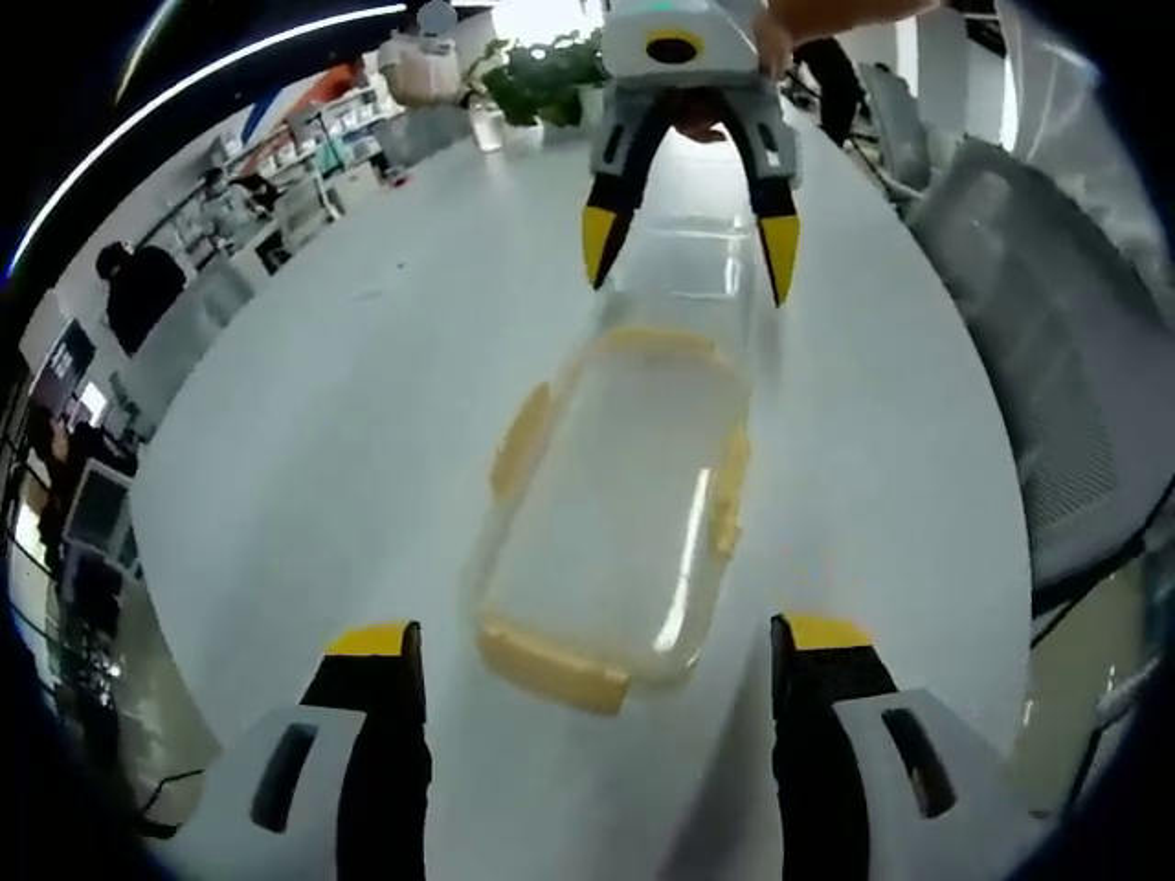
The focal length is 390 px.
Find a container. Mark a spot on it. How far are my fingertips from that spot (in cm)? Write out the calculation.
Where the fingertips would meet: pixel (589, 592), depth ~ 12.4 cm
Container: pixel (610, 536), depth ~ 17.7 cm
Ahead = object depth - fingertip depth = 17.7 - 12.4 = 5.3 cm
Right of the fingertips ~ 0.9 cm
Down from the fingertips ~ -0.6 cm
Straight-line distance = sqrt(ahead**2 + right**2 + down**2) = sqrt(5.3**2 + 0.9**2 + (-0.6)**2) = 5.4 cm
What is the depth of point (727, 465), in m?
0.19
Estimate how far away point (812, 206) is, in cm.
34.4
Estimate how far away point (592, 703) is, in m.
0.14
